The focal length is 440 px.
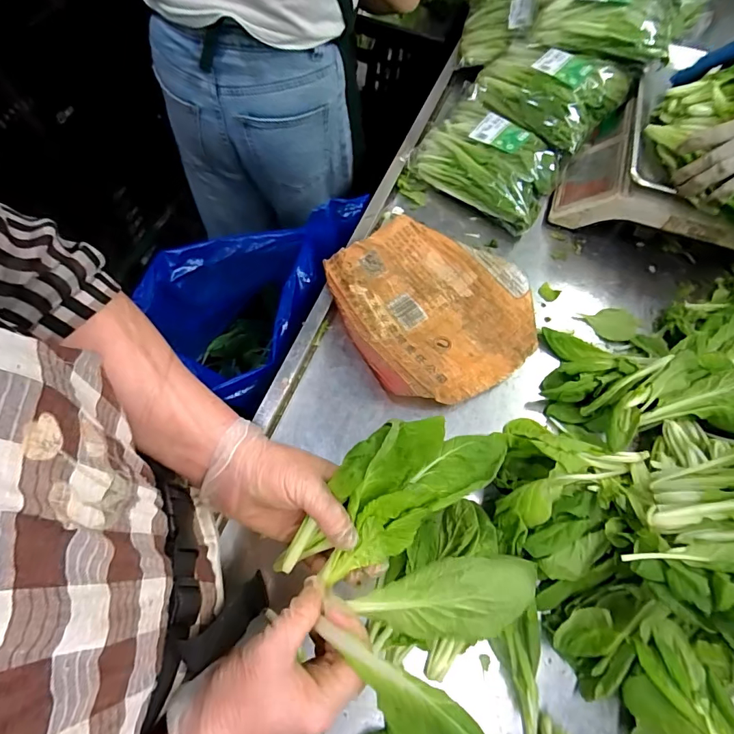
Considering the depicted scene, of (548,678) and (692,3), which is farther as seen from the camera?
(692,3)

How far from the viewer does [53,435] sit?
0.204m

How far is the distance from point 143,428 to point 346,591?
0.202 metres

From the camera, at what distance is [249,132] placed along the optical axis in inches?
28.65

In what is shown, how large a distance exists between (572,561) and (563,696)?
0.130 metres

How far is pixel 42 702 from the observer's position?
18.1 centimetres

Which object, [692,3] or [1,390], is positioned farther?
[692,3]

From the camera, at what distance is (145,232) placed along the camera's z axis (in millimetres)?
1288

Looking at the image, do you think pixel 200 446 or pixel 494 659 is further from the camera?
pixel 494 659

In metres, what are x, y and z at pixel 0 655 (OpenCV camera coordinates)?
(-0.140, 0.110, 0.167)

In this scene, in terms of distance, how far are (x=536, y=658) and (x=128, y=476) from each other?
1.358ft

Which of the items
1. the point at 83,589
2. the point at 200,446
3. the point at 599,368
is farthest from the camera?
the point at 599,368

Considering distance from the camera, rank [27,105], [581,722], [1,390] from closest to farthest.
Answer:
[1,390] → [581,722] → [27,105]

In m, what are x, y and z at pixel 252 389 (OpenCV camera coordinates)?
(-0.152, 0.030, 0.581)

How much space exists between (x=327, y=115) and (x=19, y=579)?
76.5 cm

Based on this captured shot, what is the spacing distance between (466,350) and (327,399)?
19.3 cm

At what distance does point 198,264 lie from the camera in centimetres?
64.0

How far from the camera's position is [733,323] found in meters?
0.557

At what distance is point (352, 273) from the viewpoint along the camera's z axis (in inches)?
23.24

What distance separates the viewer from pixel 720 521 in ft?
1.242

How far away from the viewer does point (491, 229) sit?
66.2 centimetres

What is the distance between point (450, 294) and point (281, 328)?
23.9 centimetres

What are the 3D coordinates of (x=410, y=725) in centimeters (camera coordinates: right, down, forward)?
(2.7, 22.5, 27.5)
